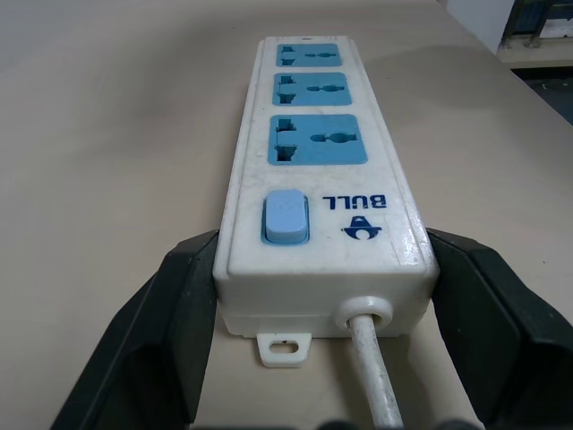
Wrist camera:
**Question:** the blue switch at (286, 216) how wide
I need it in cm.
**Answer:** 1.2 centimetres

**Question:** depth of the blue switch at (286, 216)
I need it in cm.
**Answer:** 9.1 centimetres

